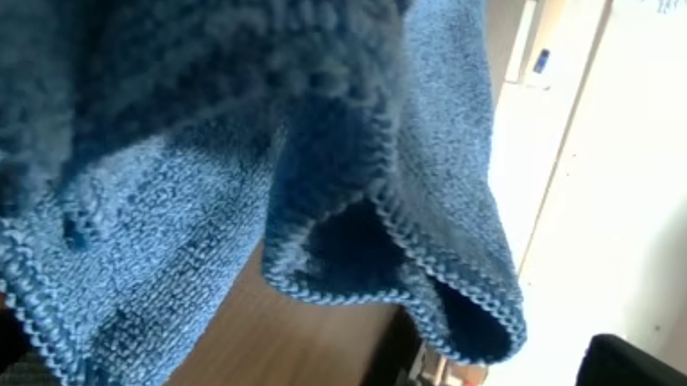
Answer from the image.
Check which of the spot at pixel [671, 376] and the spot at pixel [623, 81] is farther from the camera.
The spot at pixel [623, 81].
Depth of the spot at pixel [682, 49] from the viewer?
3.33 metres.
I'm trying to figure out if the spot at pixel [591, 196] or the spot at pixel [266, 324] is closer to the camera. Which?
The spot at pixel [266, 324].
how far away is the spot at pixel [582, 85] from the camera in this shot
3.52 metres.
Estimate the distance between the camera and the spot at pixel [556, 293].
3.90 metres.
